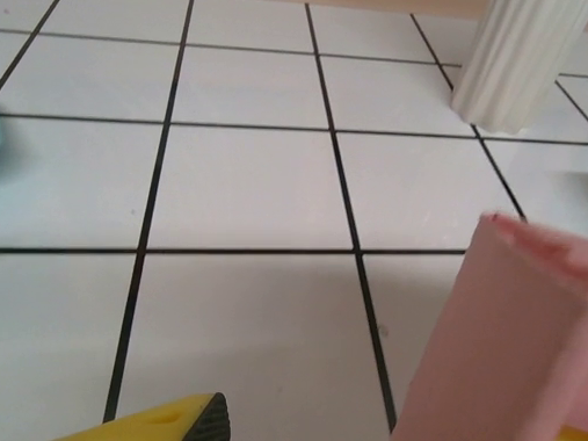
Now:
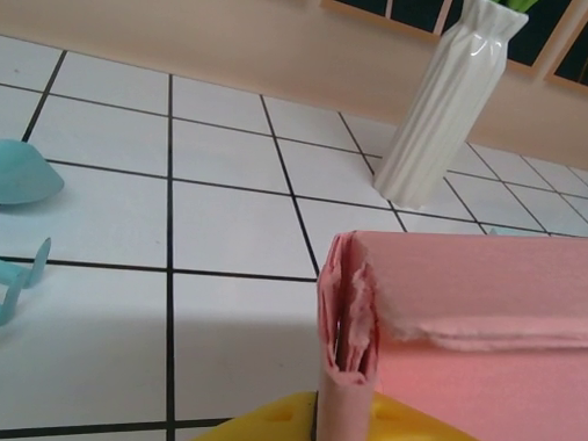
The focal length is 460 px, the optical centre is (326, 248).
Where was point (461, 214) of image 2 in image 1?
[583, 135]
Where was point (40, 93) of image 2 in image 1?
[27, 34]
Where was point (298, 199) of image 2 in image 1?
[340, 134]
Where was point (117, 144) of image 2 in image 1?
[107, 86]
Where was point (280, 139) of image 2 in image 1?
[324, 57]
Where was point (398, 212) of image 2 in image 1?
[486, 141]
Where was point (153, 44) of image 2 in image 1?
out of view
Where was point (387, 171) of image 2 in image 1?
[468, 84]
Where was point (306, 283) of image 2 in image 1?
[339, 256]
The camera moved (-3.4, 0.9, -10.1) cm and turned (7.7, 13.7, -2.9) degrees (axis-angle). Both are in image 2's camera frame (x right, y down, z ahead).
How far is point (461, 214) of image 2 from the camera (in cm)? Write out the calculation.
Match in image 1: (583, 135)
Lens distortion: small
With the camera's turn undone = (583, 135) rotated by (-7.7, -13.7, 2.9) degrees = (453, 215)
Disparity in x = 453 - 461 = -8 px, too small to triangulate
Depth ≈ 46.8 cm
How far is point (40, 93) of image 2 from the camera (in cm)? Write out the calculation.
Match in image 1: (27, 34)
Lens distortion: small
With the camera's turn undone = (27, 34) rotated by (-7.7, -13.7, 2.9) degrees = (-123, 50)
Disparity in x = -123 - 40 = -163 px
Pixels from centre = -123 - 326 = -449 px
Depth = (focal length · move right - pixels from centre · move ahead) / disparity = (460 · (-3.4) - (-449) · (-10.1)) / (-163) = (-1564 - 4534.9) / (-163) = -6098.9 / (-163) = 37.4 cm
